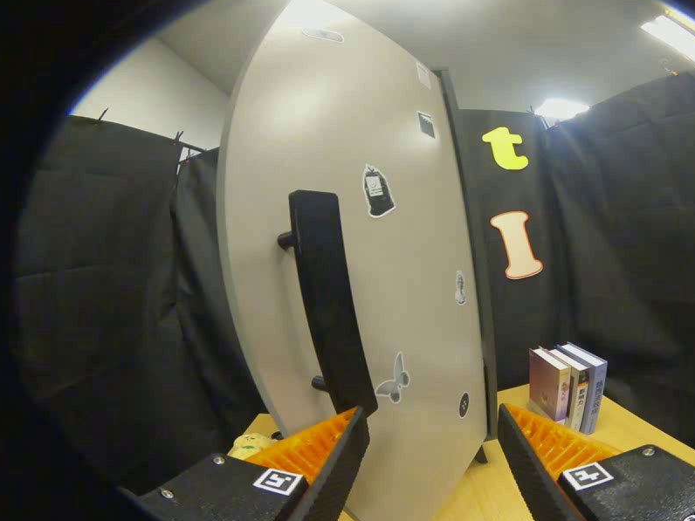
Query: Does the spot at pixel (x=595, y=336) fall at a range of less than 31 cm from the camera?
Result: No
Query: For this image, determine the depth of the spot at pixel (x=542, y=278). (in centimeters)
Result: 89.7 cm
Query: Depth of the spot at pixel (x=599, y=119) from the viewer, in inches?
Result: 26.1 in
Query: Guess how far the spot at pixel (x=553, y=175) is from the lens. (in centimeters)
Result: 94.9 cm
